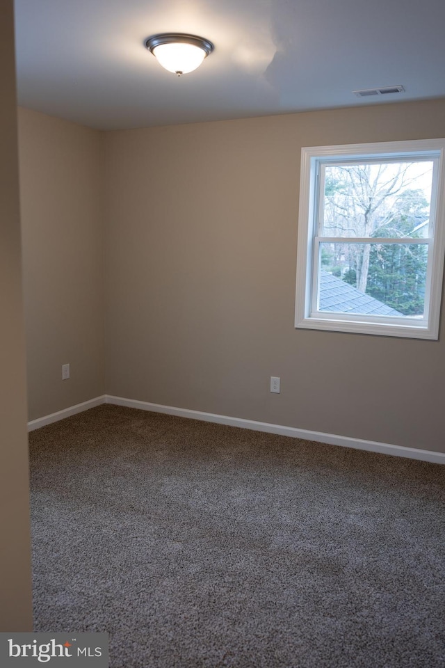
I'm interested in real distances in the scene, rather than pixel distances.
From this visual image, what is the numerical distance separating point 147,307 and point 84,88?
1.87m

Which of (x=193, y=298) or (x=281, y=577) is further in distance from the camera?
(x=193, y=298)

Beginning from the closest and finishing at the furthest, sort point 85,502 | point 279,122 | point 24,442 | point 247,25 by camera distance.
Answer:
point 24,442, point 247,25, point 85,502, point 279,122

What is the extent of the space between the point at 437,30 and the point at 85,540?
2884 mm

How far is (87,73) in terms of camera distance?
3100 mm

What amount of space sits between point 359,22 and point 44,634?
276 cm

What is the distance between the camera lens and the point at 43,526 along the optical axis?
2.84 m

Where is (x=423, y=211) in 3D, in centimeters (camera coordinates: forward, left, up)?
(376, -138, 85)

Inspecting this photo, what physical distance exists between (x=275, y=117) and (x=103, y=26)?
1.81m

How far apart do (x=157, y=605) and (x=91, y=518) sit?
847 mm

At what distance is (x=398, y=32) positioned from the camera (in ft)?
7.98

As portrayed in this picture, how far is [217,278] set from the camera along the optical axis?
14.4ft

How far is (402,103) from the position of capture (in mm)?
3582

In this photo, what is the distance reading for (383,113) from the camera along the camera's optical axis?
12.0 ft

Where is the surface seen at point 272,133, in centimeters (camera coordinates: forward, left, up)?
(402, -37, 147)

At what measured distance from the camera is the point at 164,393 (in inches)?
187

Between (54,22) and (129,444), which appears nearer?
(54,22)

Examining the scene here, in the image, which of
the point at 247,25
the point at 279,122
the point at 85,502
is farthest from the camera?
the point at 279,122

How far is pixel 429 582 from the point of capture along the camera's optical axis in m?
2.43

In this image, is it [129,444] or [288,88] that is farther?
[129,444]

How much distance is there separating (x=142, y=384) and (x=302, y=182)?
86.7 inches

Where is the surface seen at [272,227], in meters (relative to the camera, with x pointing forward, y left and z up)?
(4.11, -0.38, 0.80)

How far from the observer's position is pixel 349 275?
160 inches
